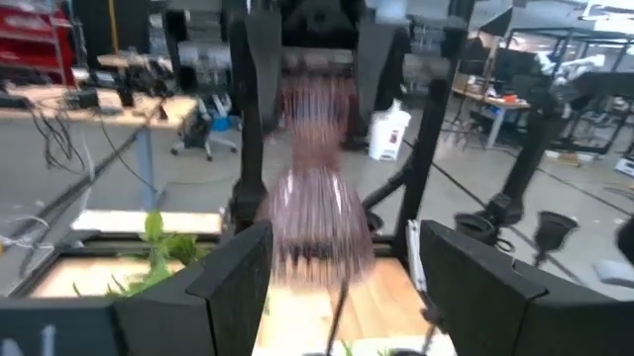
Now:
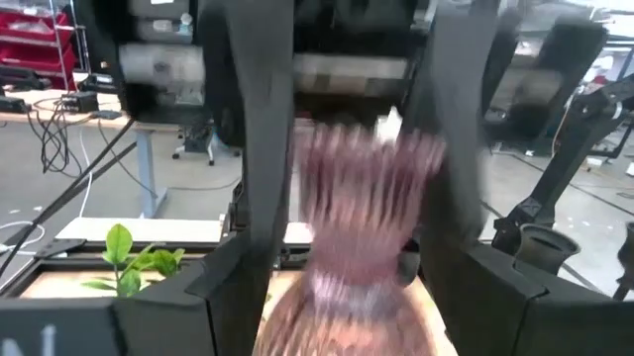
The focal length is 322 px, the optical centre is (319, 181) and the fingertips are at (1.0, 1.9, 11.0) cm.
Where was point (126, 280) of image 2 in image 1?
[158, 260]
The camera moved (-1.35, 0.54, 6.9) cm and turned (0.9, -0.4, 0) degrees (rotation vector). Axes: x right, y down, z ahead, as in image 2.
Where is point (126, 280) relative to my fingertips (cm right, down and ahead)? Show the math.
Match in image 1: (158, 260)
Lens distortion: small
Without the rotation = (158, 260) rotated by (-0.9, 0.4, 0) degrees = (160, 265)
Parallax in x = 160 - 126 = 34 px
Pixels from centre = 160 - 319 = -159 px
Depth = (focal length · move right - pixels from centre · move ahead) / parallax = (322 · (-1.35) - (-159) · 6.9) / 34 = (-434.7 - (-1097.1)) / 34 = 662.4 / 34 = 19.5 cm
Right of the camera ≈ -11.8 cm
Down from the camera ≈ 6.1 cm
From the fingertips = (right, down, depth) - fingertips = (-11.8, 6.1, 19.5) - (1.0, 1.9, 11.0) = (-12.8, 4.2, 8.5) cm
Between the fingers? no
